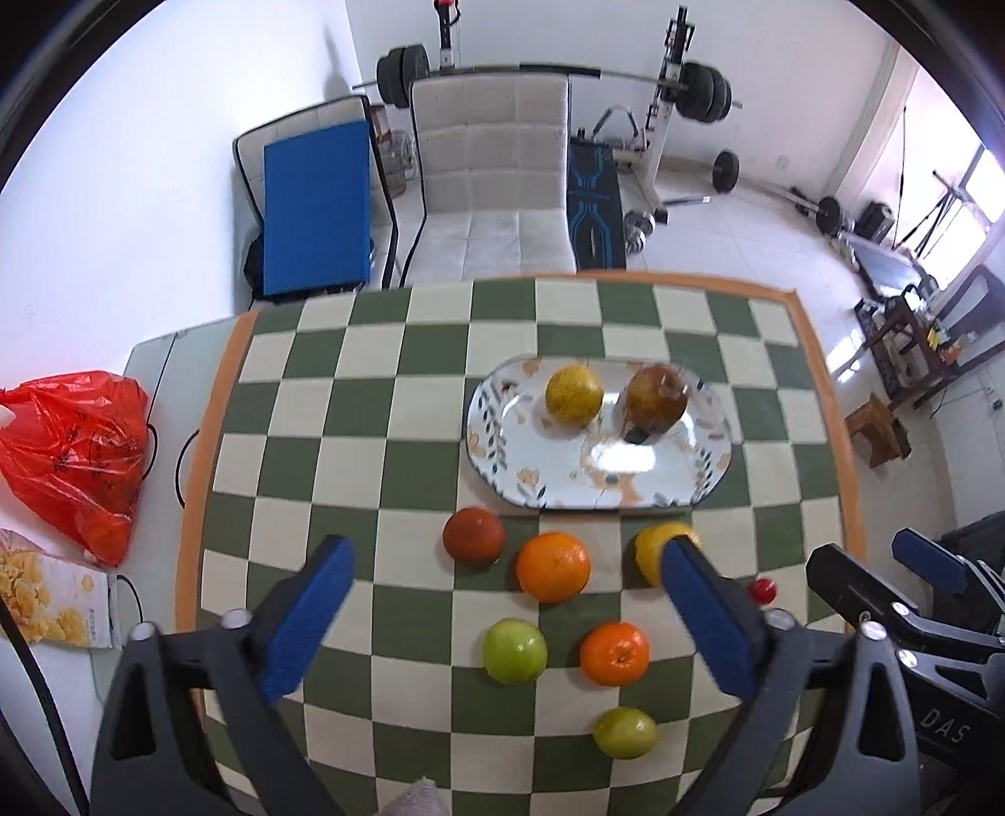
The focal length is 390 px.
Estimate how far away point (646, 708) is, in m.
0.278
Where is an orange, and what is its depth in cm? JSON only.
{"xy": [553, 562], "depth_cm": 29.4}
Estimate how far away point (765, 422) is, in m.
0.386
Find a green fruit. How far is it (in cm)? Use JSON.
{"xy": [514, 649], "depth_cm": 26.9}
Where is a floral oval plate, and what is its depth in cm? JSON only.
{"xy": [539, 463], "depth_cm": 36.8}
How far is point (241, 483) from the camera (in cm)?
37.1
